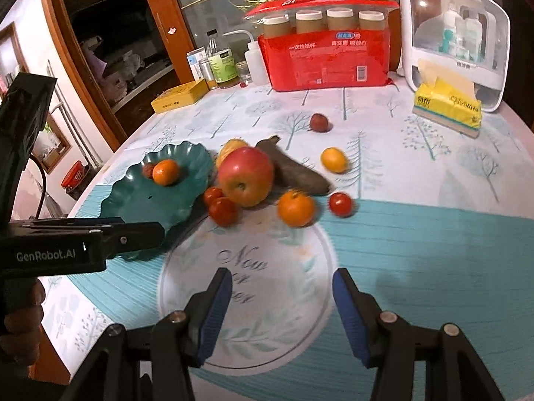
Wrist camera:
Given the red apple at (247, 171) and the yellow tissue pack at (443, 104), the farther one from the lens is the yellow tissue pack.
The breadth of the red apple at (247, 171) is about 64 mm.
